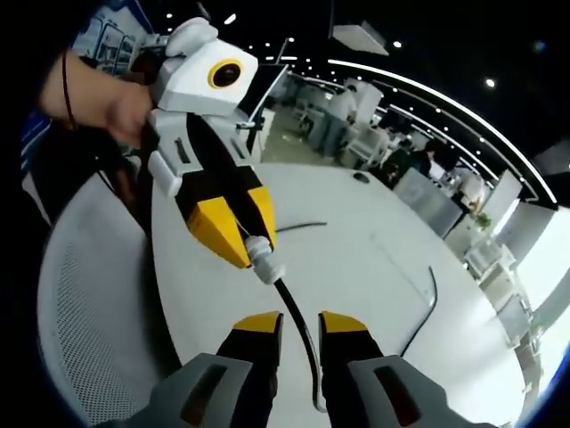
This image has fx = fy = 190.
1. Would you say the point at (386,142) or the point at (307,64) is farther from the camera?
The point at (307,64)
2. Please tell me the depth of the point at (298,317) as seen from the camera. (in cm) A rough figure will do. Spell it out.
Eleven centimetres
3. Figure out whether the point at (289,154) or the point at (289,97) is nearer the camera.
The point at (289,154)
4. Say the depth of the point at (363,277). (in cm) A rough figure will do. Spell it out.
Forty-two centimetres
